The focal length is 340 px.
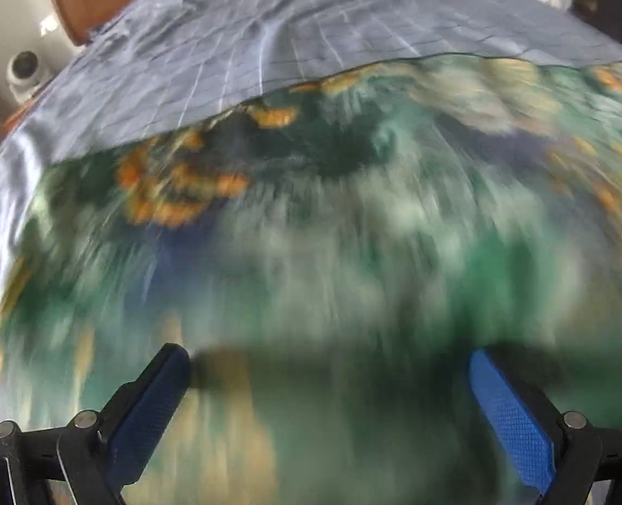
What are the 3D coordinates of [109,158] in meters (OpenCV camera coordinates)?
(-0.138, -0.063, 0.193)

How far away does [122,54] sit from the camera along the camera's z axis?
647 millimetres

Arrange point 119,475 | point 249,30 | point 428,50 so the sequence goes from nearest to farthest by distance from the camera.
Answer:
point 119,475, point 428,50, point 249,30

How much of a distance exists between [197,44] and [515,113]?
24.44 inches

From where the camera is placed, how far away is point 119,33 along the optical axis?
0.806 m

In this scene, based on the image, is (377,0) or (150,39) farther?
(150,39)

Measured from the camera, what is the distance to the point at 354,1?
21.68 inches

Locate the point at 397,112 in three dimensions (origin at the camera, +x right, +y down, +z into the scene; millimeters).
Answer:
(43, -70, 154)

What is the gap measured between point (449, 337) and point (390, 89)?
0.430ft

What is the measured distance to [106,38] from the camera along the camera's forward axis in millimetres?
815

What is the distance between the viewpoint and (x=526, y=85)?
15.8 centimetres

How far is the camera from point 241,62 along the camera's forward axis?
419 millimetres

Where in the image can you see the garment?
(357, 245)

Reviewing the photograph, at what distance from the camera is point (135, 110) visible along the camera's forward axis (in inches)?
15.97

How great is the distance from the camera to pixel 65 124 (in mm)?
452

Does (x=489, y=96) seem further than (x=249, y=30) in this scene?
No

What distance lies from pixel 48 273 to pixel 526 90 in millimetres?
307

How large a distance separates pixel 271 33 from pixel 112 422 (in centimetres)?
57.2
